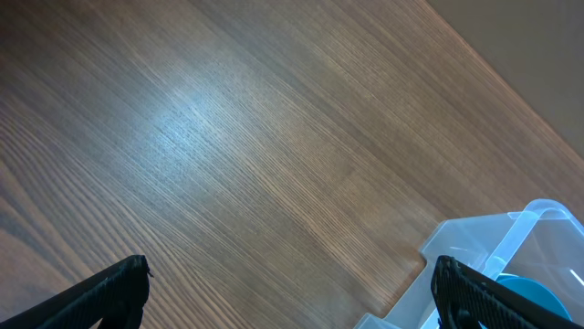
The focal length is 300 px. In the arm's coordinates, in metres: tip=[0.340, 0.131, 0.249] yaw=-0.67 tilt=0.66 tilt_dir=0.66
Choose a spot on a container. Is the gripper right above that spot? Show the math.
Container: at (520, 231)
Spot straight below the gripper: (250, 233)
Error right in the image: about 0.229 m
Error up in the image: about 0.007 m
Image right, in the arm's axes = (cos(yaw), sin(yaw)) = (cos(-0.67), sin(-0.67)) = (0.784, -0.621)
Image up, in the arm's axes = (-sin(yaw), cos(yaw)) = (0.621, 0.784)
Move = error right * image right + error up * image up = 0.229 * (0.784, -0.621) + 0.007 * (0.621, 0.784) = (0.184, -0.137) m
Goal = tip + move = (0.340, 0.131) + (0.184, -0.137) = (0.524, -0.006) m
Length of the move = sqrt(0.184^2 + (-0.137)^2) = 0.229 m
Lined up (within 0.02 m)? 0.229 >= 0.02, so no
